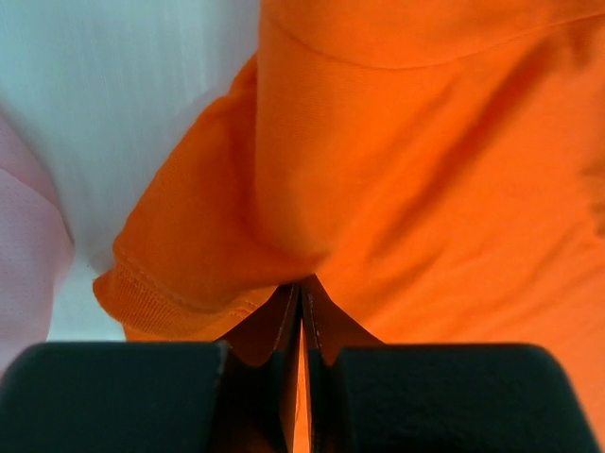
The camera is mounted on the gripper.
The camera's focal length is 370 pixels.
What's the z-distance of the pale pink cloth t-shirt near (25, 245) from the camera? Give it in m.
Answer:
The depth is 0.105 m.
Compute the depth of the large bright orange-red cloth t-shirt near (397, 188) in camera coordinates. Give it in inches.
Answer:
Somewhere near 5.4 in.
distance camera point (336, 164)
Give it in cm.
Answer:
11.1 cm or so.
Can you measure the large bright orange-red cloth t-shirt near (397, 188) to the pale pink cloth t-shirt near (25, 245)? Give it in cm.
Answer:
I get 12.1 cm.
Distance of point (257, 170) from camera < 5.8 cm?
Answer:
No
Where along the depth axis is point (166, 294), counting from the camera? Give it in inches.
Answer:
Roughly 4.7 in.
